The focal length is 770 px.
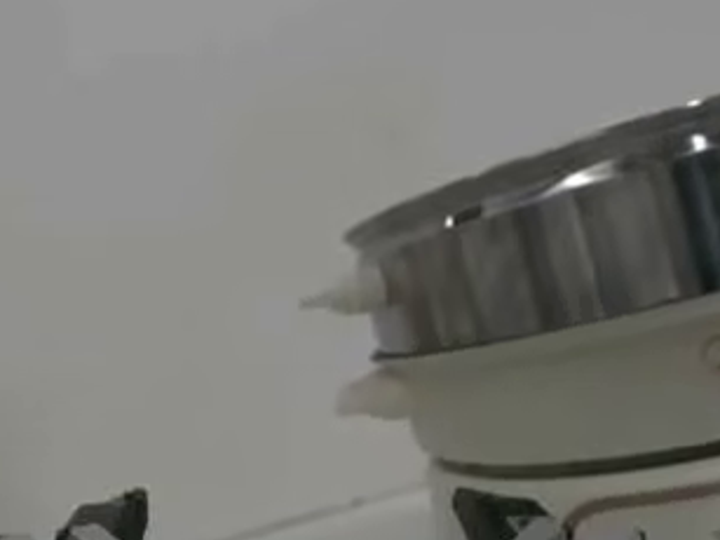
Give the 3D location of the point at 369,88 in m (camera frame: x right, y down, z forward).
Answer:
(0.006, -0.172, 0.756)

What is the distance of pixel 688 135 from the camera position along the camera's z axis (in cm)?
31.4

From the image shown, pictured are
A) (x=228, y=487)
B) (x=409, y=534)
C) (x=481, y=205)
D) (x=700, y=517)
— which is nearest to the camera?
(x=700, y=517)

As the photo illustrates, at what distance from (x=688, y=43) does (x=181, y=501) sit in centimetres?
65.2

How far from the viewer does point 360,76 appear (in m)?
0.76

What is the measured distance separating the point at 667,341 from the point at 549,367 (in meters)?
0.05

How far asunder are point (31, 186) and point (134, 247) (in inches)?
4.60

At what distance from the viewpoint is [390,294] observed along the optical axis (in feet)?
1.30

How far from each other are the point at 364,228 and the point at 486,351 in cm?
10.1

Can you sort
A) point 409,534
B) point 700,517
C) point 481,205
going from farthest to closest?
point 409,534 → point 481,205 → point 700,517

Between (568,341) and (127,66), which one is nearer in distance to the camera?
(568,341)

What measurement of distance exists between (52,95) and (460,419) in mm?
550

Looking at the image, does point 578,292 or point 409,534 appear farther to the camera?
point 409,534

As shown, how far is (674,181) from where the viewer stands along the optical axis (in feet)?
1.03

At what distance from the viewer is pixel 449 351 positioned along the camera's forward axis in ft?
1.18

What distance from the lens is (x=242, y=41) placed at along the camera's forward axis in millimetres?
746

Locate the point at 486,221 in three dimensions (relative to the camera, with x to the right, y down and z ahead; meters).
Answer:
(0.053, -0.020, 0.345)

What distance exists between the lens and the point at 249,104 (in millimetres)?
743

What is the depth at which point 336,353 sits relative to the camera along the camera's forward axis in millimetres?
737

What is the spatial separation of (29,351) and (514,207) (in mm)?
543

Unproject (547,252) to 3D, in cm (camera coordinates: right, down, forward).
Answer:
(7.6, -0.7, 33.0)

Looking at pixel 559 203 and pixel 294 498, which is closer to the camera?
pixel 559 203

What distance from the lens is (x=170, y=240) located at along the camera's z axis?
0.73m
